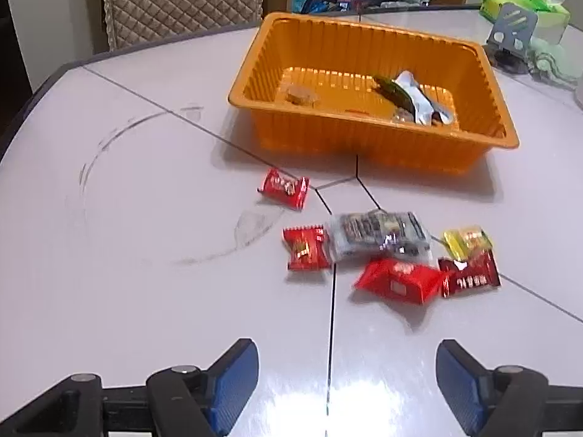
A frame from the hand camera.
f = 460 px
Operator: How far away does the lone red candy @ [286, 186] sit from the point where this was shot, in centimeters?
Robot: 40.8 cm.
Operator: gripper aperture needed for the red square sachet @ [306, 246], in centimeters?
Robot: 3.1 cm.
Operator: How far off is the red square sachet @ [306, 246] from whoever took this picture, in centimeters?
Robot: 36.5 cm.
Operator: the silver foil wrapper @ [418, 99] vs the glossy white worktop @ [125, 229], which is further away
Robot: The silver foil wrapper.
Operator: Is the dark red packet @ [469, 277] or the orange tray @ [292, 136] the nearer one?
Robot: The dark red packet.
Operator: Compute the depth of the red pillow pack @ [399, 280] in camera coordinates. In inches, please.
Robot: 13.6 in.
